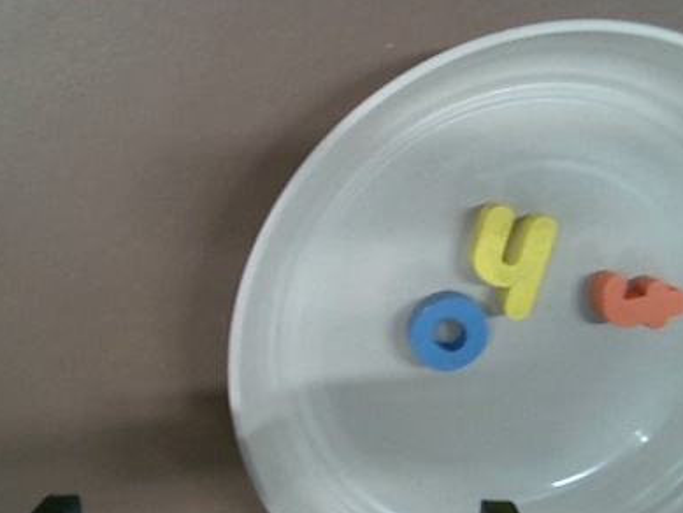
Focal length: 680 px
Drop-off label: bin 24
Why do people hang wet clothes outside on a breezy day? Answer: The moving air helps the water evaporate, so the clothes dry faster.
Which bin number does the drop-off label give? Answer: Bin 24
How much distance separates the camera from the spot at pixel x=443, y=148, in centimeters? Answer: ~20.4cm
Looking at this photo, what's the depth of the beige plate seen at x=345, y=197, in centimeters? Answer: ~20.2cm
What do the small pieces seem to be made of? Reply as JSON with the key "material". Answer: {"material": "wood or plastic"}
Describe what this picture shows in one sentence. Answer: Three small colourful pieces shaped like letters, one blue, one yellow and one orange, lie on a pale round plate on a brownish surface.
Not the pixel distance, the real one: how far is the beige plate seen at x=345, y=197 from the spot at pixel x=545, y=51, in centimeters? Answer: ~6.9cm
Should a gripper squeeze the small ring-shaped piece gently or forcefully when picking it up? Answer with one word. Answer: Gently
